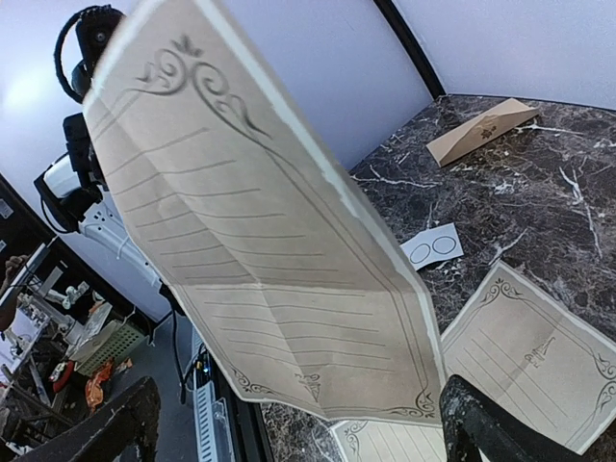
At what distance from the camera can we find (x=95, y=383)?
694 millimetres

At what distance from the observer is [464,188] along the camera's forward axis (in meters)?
0.466

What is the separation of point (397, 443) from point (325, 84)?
2.371 ft

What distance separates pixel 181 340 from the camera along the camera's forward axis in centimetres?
67.1

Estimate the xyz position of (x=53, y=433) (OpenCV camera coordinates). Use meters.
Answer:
(-2.398, 1.967, 2.175)

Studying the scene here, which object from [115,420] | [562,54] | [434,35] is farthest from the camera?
[434,35]

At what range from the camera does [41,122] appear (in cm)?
56.9

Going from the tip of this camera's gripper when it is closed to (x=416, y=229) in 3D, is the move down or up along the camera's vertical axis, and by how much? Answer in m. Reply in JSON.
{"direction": "up", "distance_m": 0.056}

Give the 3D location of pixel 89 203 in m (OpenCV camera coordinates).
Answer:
(-0.380, -0.051, 0.513)

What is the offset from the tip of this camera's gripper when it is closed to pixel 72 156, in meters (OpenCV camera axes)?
(-0.191, -0.116, 0.135)

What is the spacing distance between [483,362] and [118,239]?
56.0 cm

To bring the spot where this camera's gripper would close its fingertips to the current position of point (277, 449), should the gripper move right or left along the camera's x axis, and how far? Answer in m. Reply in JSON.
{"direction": "left", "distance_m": 0.026}

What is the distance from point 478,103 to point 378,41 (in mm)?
299

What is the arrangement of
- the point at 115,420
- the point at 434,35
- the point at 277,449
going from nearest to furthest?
the point at 115,420, the point at 277,449, the point at 434,35

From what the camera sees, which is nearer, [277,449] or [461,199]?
[277,449]

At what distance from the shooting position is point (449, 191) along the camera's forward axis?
484 mm

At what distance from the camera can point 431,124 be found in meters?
0.677

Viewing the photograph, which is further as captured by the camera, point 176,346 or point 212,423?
point 176,346

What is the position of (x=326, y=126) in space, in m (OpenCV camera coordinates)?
(0.066, -0.252, 0.763)

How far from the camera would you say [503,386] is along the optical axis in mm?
230

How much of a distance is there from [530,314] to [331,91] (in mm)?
657

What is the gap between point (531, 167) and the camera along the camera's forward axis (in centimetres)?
39.4

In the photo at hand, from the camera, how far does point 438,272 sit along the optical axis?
390 millimetres

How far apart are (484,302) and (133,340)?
839 millimetres

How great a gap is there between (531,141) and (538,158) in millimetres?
48

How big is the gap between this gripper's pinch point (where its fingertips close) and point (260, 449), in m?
0.339

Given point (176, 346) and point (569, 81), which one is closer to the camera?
point (569, 81)
